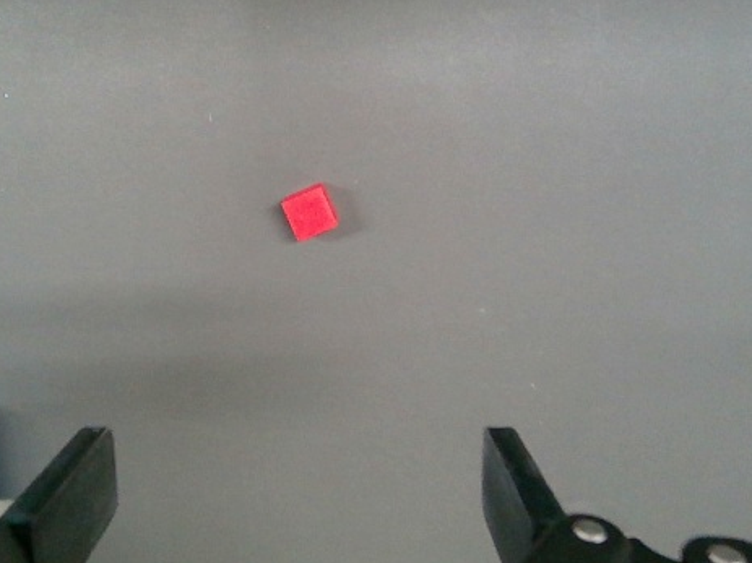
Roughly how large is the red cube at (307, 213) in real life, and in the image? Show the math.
Physical size ≈ 3.9 cm
Edges: (288, 222), (331, 203)
Size in the image = sqrt((331 - 288)^2 + (222 - 203)^2) = 47 px
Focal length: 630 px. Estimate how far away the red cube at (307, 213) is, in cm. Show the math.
Depth = focal length * physical size / size in the image = 630 * 3.9 / 47 = 52.3 cm
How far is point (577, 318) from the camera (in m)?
0.565
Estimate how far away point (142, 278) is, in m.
0.564
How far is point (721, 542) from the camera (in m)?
0.099
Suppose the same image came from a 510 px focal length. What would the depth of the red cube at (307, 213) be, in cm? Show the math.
Depth = focal length * physical size / size in the image = 510 * 3.9 / 47 = 42.3 cm
